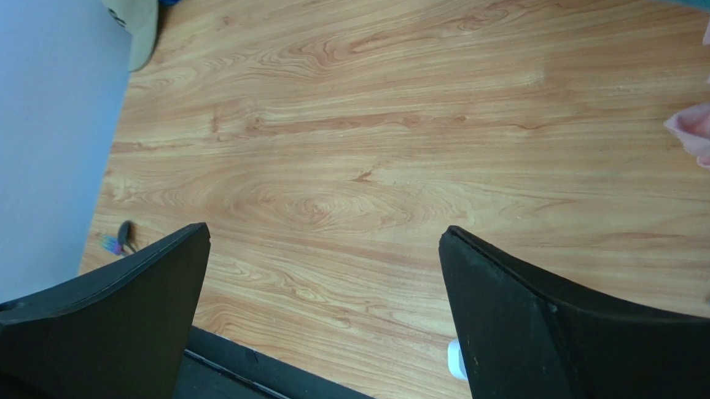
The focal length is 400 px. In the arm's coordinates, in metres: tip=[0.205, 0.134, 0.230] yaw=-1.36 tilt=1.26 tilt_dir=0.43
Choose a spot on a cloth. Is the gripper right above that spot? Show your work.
Cloth: pixel (694, 123)
Spot straight below the gripper: (478, 276)
Error right in the picture ≈ 0.146 m
Error up in the picture ≈ 0.078 m
Picture right, in the arm's axes = (cos(yaw), sin(yaw)) = (cos(-1.36), sin(-1.36)) = (0.209, -0.978)
Picture up, in the arm's axes = (-sin(yaw), cos(yaw)) = (0.978, 0.209)
Move = error right · picture right + error up · picture up = 0.146 · (0.209, -0.978) + 0.078 · (0.978, 0.209) = (0.107, -0.126) m
Goal = tip + move = (0.205, 0.134) + (0.107, -0.126) = (0.312, 0.008) m
Distance to move = √(0.107² + (-0.126)²) = 0.165 m
Lined up (within 0.02 m)? 0.165 ≥ 0.02, so no
